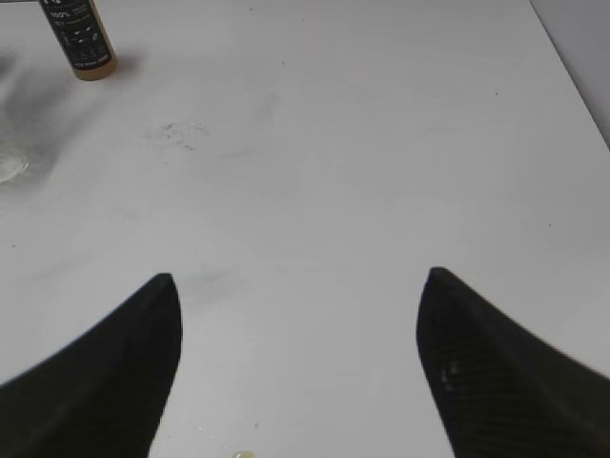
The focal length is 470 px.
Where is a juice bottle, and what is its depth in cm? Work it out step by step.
Position in the image: (82, 40)
Endpoints: (60, 44), (102, 23)
Span in pixels = √((102 - 60)² + (44 - 23)²) = 47 px
True span ≈ 4.8 cm
Depth = focal length · true span / span in pixels = 470 · 4.8 / 47 = 48.0 cm
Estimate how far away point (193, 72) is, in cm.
53.8
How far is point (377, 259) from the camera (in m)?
0.38
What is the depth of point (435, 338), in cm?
11.1
